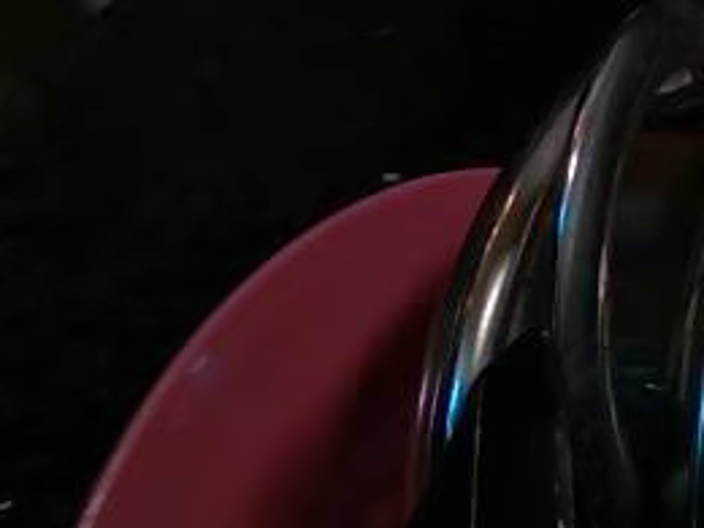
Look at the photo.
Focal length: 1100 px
Question: What's the depth to pixel <591, 253>?
Answer: Around 3.6 inches

Question: Pixel <150, 282> nearer to the lens than pixel <569, 223>? Answer yes or no.
Answer: No

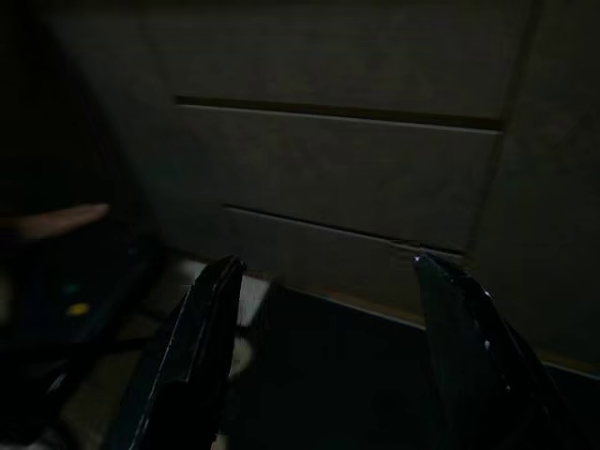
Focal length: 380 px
Question: What's the depth to pixel <199, 77>?
Answer: Around 22.3 inches

Question: Pixel <471, 66> nearer to the lens than pixel <344, 108>? Answer yes or no.
Answer: Yes

